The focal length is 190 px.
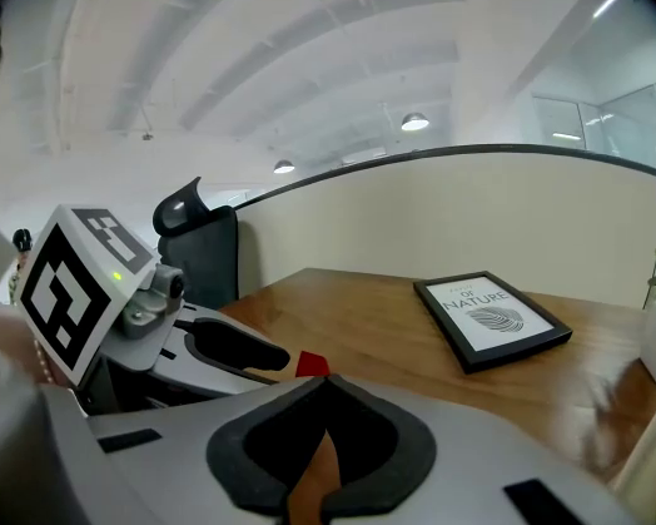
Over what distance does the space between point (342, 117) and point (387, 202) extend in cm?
490.2

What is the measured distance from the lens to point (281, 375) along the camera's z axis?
0.637 feet

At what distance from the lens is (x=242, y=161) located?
4.570 metres

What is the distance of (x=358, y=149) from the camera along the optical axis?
5.431 meters

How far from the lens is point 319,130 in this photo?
4483 mm

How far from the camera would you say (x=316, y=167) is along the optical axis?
600.4cm

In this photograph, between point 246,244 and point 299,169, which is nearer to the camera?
point 246,244

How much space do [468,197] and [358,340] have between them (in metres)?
0.412

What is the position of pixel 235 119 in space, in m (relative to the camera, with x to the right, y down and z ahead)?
(-2.040, -3.239, 3.508)

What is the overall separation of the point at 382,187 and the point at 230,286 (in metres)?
0.565

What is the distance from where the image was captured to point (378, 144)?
5.195 meters

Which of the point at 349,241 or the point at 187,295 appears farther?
the point at 187,295

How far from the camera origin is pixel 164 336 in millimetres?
93

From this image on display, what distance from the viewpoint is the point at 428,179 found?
1.323 ft

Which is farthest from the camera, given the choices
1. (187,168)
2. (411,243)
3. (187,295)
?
(187,168)

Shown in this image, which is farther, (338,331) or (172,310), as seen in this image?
(338,331)

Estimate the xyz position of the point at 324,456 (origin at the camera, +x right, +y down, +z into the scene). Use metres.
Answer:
(-0.003, 0.145, 0.100)

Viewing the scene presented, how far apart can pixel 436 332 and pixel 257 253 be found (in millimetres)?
657

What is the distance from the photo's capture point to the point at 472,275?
0.306m

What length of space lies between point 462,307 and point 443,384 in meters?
0.128

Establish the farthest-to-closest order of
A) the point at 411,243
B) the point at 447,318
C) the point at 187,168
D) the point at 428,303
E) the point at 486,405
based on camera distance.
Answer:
the point at 187,168 → the point at 411,243 → the point at 428,303 → the point at 447,318 → the point at 486,405

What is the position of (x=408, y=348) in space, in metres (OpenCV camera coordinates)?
(0.094, 0.099, 0.195)

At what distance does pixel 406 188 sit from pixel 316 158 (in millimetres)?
6115
